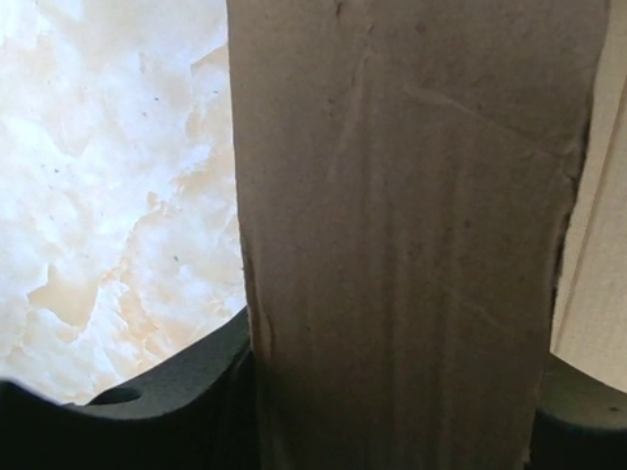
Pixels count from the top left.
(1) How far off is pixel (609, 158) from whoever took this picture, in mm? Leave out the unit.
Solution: 157
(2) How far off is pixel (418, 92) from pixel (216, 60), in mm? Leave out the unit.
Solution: 137
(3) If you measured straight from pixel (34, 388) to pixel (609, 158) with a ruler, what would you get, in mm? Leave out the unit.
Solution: 293
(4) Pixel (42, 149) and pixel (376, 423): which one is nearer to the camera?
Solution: pixel (376, 423)
